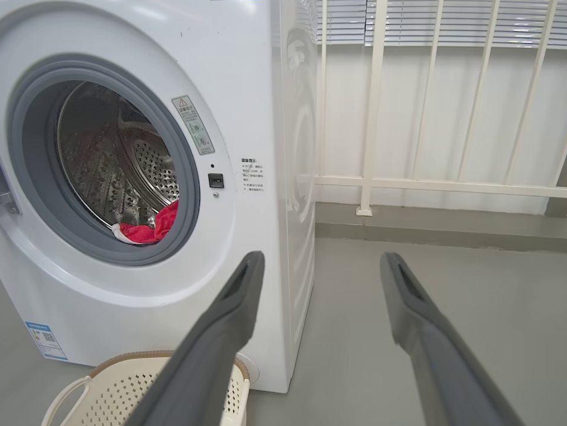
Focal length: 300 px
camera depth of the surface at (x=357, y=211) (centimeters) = 142.5
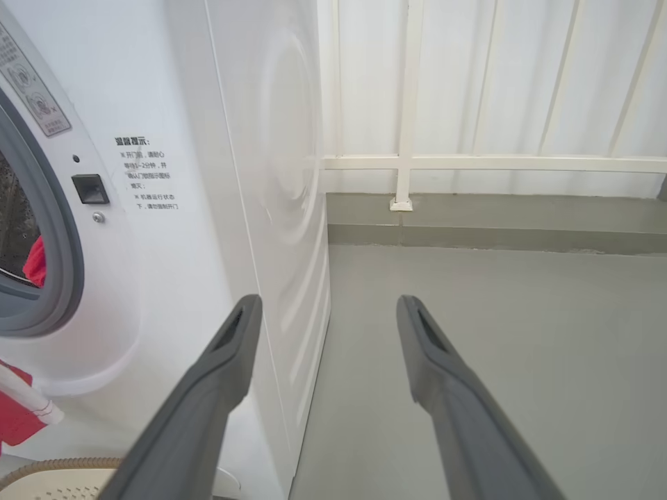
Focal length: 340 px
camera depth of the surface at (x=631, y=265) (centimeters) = 100.3
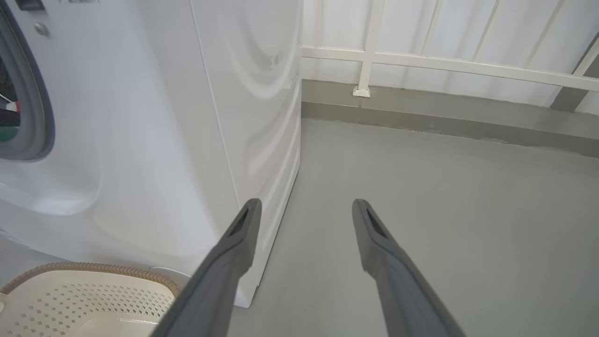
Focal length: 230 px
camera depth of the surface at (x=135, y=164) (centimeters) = 20.0
